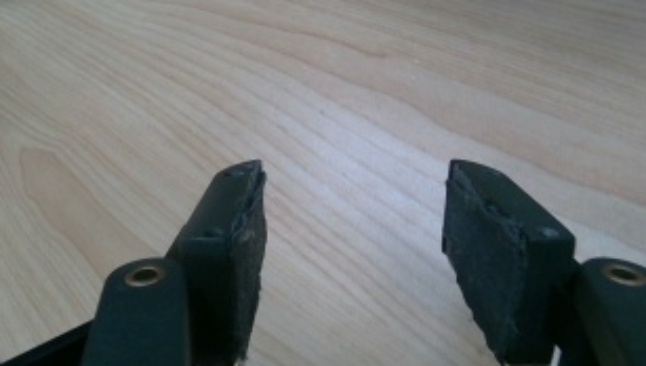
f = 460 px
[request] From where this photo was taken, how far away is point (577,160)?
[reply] about 140 millimetres
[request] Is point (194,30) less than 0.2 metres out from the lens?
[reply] no
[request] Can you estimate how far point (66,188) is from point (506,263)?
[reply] about 205 millimetres
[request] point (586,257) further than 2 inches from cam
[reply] yes
